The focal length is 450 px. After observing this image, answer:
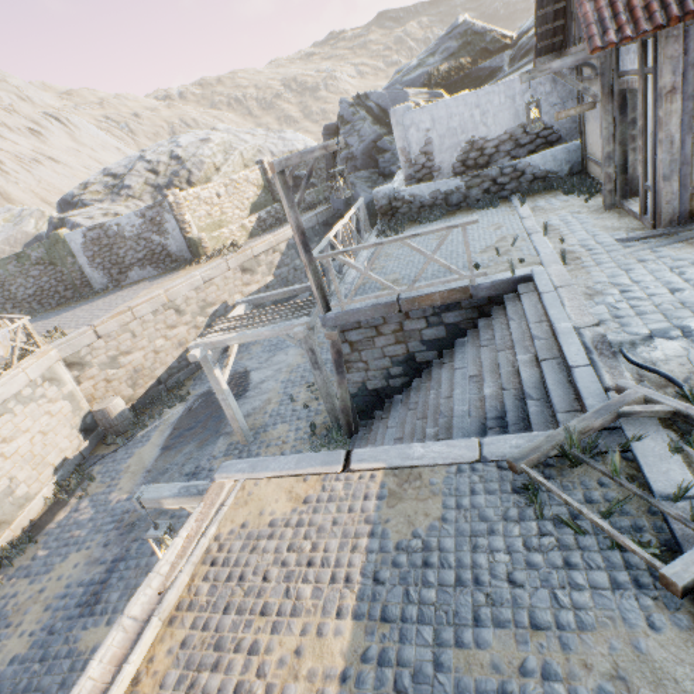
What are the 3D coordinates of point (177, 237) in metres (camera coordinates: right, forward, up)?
(-7.96, 21.04, 5.06)

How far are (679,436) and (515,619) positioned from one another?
77.7 inches

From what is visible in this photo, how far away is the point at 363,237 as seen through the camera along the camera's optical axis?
13.5 meters

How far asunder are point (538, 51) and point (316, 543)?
1273cm

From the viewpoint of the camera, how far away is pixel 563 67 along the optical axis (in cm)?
882

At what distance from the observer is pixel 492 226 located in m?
11.4

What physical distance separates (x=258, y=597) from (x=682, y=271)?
22.3ft

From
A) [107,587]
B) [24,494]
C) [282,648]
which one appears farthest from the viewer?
[24,494]

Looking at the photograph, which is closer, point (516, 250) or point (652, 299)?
point (652, 299)

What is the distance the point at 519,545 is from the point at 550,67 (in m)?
9.01

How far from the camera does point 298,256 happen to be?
22.0 meters

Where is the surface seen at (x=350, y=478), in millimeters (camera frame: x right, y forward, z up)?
(28, 4604, -1369)

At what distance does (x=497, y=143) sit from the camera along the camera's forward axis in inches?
530

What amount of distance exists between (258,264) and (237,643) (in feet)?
59.7

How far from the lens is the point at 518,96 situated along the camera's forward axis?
1276cm

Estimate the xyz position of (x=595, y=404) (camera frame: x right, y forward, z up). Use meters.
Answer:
(2.43, 4.49, -0.57)

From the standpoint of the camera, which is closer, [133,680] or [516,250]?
[133,680]

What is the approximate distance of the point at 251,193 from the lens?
23852 mm

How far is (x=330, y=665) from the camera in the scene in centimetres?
296

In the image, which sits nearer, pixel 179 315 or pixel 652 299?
pixel 652 299

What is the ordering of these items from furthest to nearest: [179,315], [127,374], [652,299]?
[179,315] > [127,374] > [652,299]

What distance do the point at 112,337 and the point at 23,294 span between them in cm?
1116

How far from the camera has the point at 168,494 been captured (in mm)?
5744
